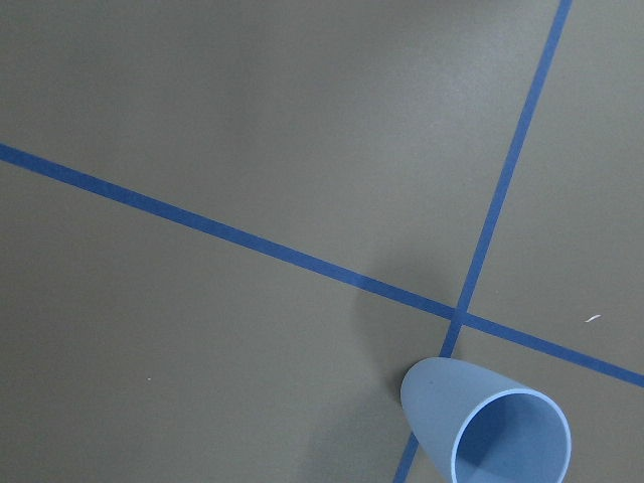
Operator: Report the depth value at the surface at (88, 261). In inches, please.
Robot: Its depth is about 12.3 in.
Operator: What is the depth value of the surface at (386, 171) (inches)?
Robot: The surface at (386, 171) sits about 13.9 in away.
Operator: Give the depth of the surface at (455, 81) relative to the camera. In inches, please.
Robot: Estimated at 14.2 in.
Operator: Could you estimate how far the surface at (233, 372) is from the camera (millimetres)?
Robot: Roughly 338 mm.
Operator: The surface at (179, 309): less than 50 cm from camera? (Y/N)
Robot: Y.
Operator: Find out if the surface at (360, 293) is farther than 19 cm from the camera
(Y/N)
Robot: Y.
